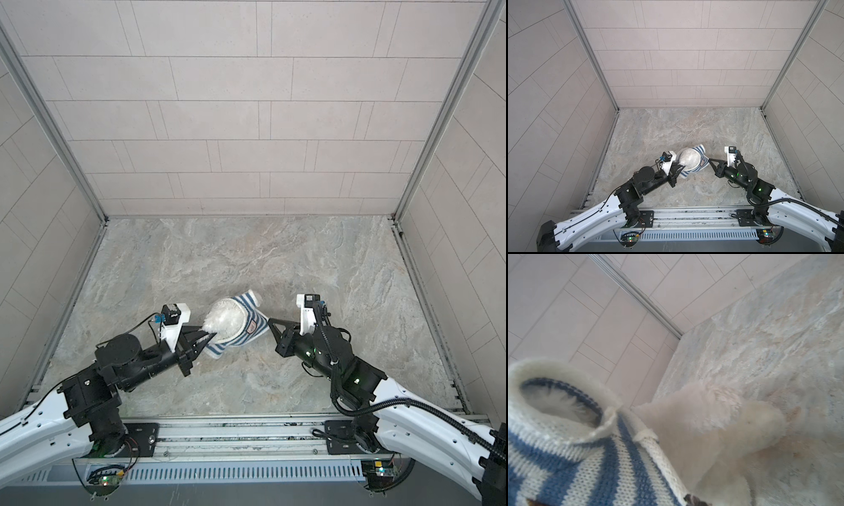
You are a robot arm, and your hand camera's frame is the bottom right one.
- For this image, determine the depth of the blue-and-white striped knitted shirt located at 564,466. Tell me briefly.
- Roughly 9.3 cm from the viewpoint.
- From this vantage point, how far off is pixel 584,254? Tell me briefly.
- It's roughly 78.5 cm from the lens.
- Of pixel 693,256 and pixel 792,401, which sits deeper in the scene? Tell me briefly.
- Pixel 693,256 lies farther out.
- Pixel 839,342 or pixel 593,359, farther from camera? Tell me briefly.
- That's pixel 593,359.
